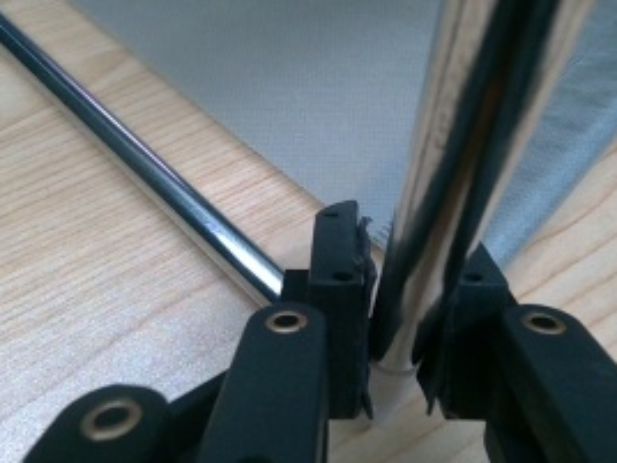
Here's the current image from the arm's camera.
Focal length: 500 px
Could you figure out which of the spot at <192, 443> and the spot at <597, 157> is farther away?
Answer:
spot at <597, 157>
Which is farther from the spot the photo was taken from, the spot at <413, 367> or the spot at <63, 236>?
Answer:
spot at <63, 236>
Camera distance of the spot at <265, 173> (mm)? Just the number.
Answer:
142
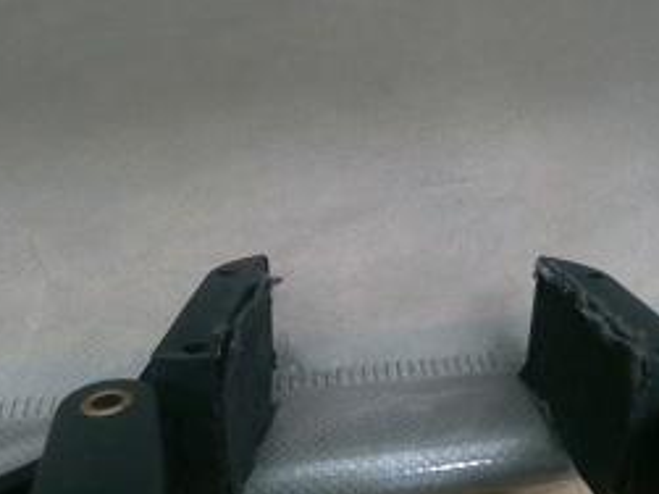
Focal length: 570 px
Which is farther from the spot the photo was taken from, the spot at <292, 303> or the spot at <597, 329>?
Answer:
spot at <292, 303>
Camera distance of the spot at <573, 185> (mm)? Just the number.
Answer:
146
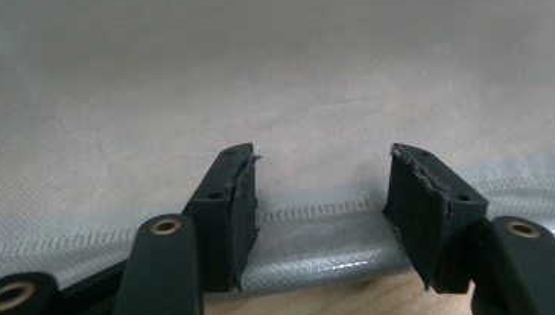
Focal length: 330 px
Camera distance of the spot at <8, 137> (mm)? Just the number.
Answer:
128
